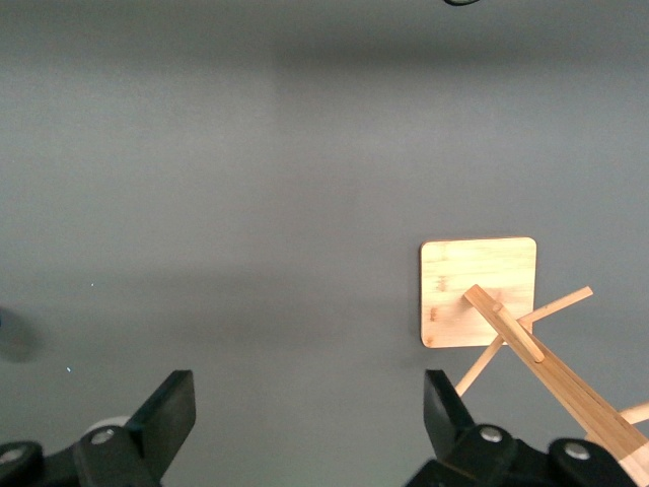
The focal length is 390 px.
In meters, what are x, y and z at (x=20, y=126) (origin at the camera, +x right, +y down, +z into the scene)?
(-0.433, -0.168, 0.549)

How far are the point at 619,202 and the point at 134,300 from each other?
28.26 inches

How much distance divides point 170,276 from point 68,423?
31.7 cm

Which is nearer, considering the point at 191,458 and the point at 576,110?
the point at 576,110

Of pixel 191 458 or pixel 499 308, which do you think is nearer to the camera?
pixel 499 308

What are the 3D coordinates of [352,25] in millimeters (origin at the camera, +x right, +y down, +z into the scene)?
(33, -287, 511)

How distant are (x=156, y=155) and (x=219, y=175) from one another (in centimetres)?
9.3

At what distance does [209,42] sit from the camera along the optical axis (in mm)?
521

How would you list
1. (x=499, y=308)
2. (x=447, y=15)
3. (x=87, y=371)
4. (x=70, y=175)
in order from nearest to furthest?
(x=499, y=308)
(x=447, y=15)
(x=70, y=175)
(x=87, y=371)

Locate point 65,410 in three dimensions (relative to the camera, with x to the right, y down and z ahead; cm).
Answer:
(-42.7, 27.0, 63.3)

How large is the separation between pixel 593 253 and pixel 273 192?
46.7 cm

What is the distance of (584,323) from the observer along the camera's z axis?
1.898 feet

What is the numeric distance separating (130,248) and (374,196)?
0.366 meters

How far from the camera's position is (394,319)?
585 mm

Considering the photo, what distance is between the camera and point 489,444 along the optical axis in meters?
0.100

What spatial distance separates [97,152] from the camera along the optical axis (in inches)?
21.77

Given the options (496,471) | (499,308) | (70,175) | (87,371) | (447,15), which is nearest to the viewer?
(496,471)

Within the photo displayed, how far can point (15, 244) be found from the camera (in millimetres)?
583

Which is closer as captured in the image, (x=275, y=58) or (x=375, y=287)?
(x=275, y=58)

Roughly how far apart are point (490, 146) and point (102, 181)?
54.8cm

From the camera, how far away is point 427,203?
1.809 feet

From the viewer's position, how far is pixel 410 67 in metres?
0.518

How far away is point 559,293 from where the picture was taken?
57.1 cm
